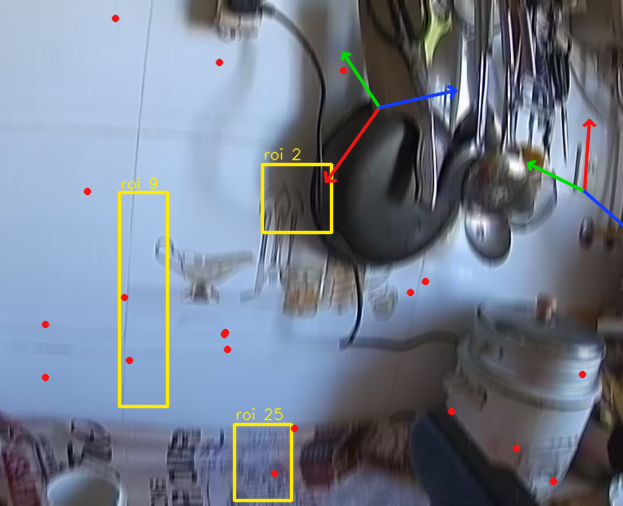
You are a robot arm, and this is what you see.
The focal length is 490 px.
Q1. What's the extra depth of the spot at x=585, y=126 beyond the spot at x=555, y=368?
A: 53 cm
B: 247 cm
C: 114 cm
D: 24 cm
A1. D: 24 cm

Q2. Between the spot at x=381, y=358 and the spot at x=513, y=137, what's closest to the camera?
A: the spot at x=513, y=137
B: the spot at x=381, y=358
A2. A: the spot at x=513, y=137

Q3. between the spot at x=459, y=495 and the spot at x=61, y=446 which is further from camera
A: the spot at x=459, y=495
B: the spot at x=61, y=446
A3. B: the spot at x=61, y=446

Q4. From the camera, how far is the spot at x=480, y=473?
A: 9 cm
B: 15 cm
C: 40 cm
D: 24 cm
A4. A: 9 cm

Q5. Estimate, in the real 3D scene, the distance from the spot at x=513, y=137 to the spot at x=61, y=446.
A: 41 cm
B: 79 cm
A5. B: 79 cm

